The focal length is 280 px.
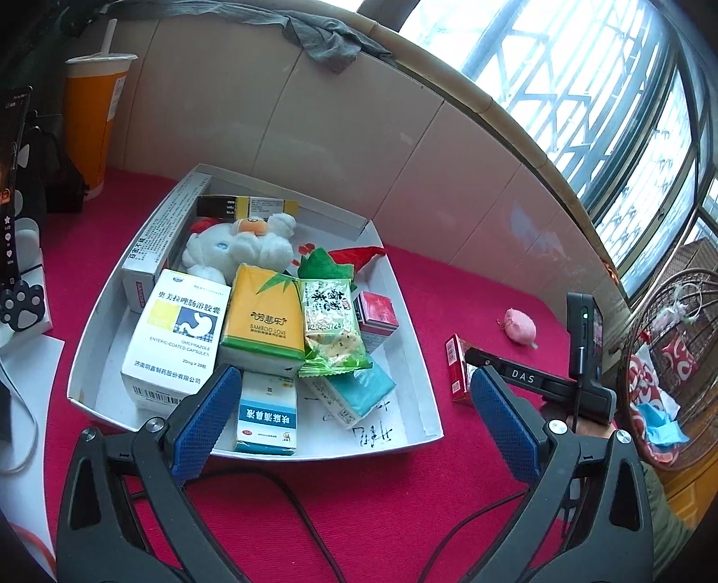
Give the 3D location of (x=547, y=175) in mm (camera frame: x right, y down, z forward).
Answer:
(426, -265, 467)

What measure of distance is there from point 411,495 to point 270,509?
4.45 inches

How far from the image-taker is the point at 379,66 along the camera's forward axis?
25.6 cm

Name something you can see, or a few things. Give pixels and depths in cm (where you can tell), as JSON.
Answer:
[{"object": "orange cup", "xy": [92, 112]}, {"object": "black cable", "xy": [289, 496]}, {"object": "white plush", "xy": [234, 246], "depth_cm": 20.3}, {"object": "yellow tissue pack", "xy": [264, 324], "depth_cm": 16.5}, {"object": "white tray", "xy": [314, 452]}, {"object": "stand", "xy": [28, 243]}]

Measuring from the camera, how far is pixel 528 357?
431mm

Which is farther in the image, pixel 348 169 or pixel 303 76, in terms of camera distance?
pixel 348 169

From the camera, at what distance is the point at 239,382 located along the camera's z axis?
0.107 m

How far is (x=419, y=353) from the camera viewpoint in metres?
0.244

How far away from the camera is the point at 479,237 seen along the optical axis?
50.2 centimetres

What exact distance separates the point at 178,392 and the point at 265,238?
14.2 cm

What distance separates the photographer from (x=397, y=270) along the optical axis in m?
0.414

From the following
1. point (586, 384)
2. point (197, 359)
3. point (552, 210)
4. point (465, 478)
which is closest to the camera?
point (197, 359)

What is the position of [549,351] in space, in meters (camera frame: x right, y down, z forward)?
(0.434, 0.128, 0.501)

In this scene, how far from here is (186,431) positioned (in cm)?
6.4

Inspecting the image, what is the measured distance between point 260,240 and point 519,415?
21.0 cm

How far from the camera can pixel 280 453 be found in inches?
5.66

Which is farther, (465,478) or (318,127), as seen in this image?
(318,127)

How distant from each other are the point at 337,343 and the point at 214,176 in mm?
263
